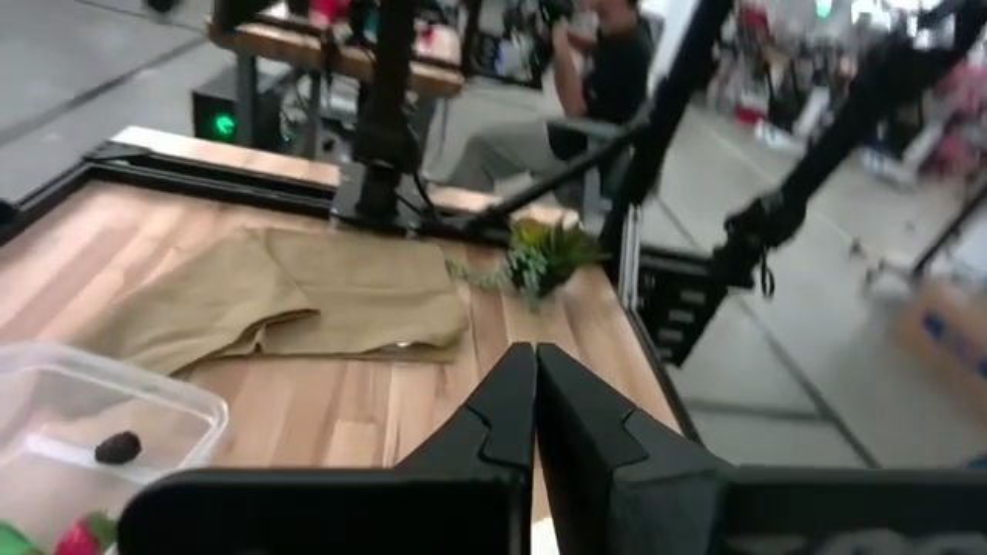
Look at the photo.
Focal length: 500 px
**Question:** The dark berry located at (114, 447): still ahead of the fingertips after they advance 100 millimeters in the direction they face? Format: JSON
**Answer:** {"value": true}

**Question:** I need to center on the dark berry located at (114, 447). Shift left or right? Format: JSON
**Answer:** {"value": "left"}

